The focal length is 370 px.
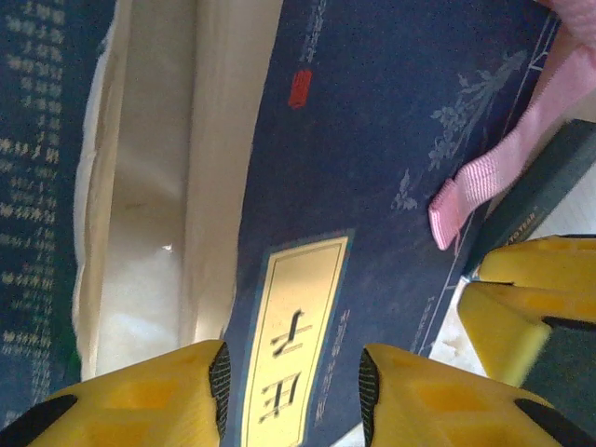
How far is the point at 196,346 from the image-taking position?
0.086 meters

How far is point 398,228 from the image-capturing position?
0.139 meters

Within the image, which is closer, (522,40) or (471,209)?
(522,40)

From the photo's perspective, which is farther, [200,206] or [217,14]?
[200,206]

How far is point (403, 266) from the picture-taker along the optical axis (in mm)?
151

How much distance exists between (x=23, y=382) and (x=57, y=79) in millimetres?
80

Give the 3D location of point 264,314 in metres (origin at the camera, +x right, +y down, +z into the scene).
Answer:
(-0.009, 0.029, 0.121)

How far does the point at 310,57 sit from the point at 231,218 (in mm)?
48

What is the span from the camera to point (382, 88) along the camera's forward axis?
10.9cm

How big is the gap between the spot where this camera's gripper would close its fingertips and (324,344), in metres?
0.053

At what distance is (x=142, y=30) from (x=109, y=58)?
0.76 inches

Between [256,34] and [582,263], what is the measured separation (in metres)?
0.154

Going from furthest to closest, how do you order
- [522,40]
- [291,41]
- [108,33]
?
[522,40]
[291,41]
[108,33]

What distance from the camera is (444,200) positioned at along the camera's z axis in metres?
0.140

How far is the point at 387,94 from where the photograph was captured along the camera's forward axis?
11.1 cm

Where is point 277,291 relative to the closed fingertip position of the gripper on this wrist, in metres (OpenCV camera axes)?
(-0.006, -0.013, 0.026)

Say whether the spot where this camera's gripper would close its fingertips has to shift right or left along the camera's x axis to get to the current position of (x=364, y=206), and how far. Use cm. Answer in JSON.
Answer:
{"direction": "right", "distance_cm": 2.4}

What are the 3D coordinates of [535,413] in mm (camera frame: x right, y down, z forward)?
(40, 31, 60)

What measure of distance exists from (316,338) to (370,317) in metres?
0.028

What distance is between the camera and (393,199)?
131 mm

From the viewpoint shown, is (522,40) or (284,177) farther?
(522,40)

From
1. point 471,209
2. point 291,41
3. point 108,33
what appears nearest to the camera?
point 108,33

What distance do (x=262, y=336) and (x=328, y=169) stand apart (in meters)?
0.060

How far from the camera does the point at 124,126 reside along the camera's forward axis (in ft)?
0.312

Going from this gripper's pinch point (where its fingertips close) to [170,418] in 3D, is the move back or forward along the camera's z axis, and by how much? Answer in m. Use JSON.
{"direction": "back", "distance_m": 0.035}

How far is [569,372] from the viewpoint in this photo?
108mm

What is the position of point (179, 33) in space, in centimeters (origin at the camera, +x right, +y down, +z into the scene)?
(-2.8, -4.9, 9.2)
